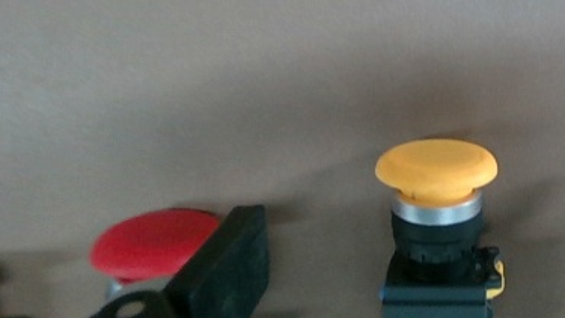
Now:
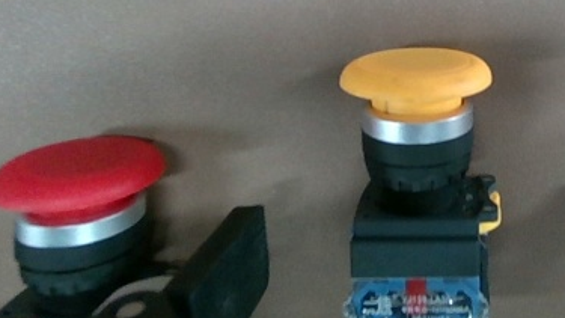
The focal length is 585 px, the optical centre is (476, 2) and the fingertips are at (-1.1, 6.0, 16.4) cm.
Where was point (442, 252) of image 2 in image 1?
[456, 314]
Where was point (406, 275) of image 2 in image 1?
out of view
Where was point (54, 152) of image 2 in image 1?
[135, 224]
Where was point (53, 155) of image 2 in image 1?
[134, 227]
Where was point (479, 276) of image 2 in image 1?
out of view
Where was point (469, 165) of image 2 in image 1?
[478, 239]
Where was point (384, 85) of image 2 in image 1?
[412, 177]
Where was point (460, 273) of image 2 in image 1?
out of view
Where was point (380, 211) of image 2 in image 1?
[405, 279]
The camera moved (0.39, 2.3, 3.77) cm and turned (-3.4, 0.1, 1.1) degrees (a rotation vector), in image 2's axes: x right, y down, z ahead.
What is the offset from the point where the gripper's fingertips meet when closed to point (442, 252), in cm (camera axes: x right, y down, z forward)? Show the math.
Match in image 1: (456, 314)
Lens distortion: small
Corrected for the turn = (456, 314) rotated by (3.4, -0.1, -1.1) degrees = (461, 271)
Shift in x = 461 - 442 = 19 px
Pixels from centre = 461 - 476 = -15 px
Depth = (focal length * move right - pixels from centre * move ahead) / shift = (585 * 0.39 - (-15) * 3.77) / 19 = (228.15 - (-56.55)) / 19 = 284.7 / 19 = 15.0 cm
Right of the camera = (x - centre x) * depth / focal length = (442 - 476) * 15.0 / 585 = -0.9 cm
Down from the camera = (y - centre y) * depth / focal length = (252 - 2) * 15.0 / 585 = 6.4 cm
From the fingertips = (right, down, depth) - fingertips = (-0.9, 6.4, 15.0) - (-1.1, 6.0, 16.4) = (0.2, 0.4, -1.4) cm
Between the fingers? yes
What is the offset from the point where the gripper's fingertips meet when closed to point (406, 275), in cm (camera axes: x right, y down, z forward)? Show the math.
Match in image 1: out of view, so can't triangulate
Estimated depth: about 15.1 cm
Right of the camera = (x - centre x) * depth / focal length = (406 - 476) * 15.1 / 585 = -1.8 cm
Down from the camera = (y - centre y) * depth / focal length = (275 - 2) * 15.1 / 585 = 7.0 cm
From the fingertips = (right, down, depth) - fingertips = (-1.8, 7.0, 15.1) - (-1.1, 6.0, 16.4) = (-0.7, 1.0, -1.3) cm
Between the fingers? yes
